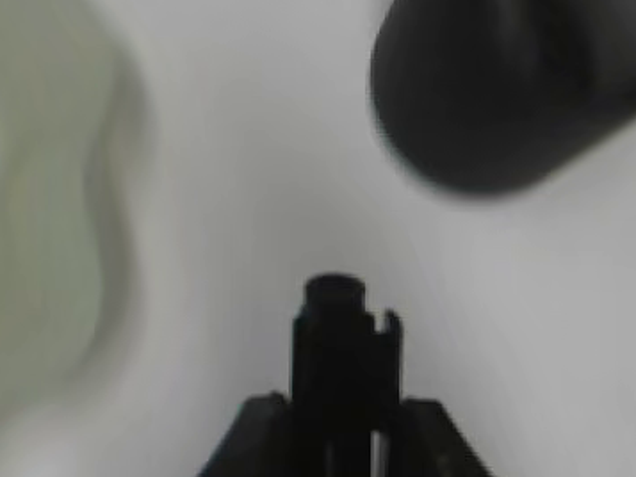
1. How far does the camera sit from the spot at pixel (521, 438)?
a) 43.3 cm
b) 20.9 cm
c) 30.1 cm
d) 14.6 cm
c
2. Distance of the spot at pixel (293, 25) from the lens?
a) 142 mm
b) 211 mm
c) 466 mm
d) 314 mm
d
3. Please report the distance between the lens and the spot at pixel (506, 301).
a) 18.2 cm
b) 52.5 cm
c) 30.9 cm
c
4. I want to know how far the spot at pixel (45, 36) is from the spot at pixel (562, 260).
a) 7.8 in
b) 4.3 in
a
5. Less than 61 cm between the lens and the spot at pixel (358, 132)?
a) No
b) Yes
b
